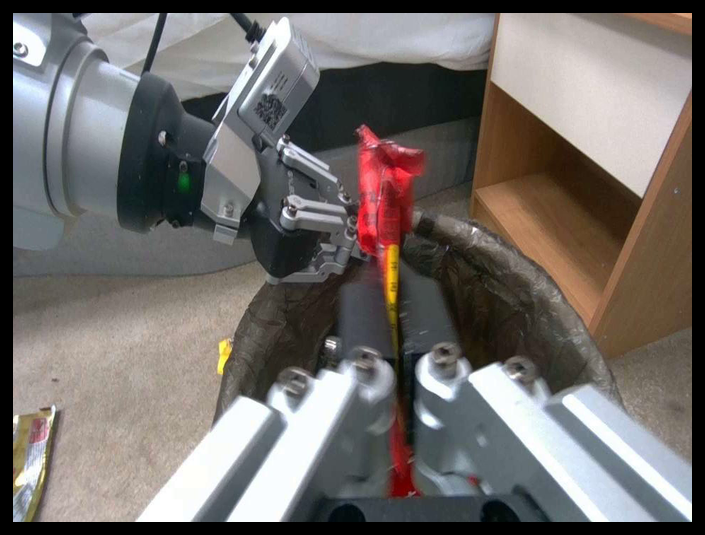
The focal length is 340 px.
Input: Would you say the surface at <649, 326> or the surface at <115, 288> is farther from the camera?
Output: the surface at <115, 288>
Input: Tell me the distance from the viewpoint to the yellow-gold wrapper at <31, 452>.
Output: 608 millimeters
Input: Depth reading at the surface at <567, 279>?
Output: 664 millimeters
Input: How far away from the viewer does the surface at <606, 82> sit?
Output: 472 millimeters
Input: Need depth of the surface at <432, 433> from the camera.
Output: 94 millimeters
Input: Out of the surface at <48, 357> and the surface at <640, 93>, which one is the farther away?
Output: the surface at <48, 357>
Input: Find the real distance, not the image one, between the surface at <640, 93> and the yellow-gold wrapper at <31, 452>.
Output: 1042 millimeters
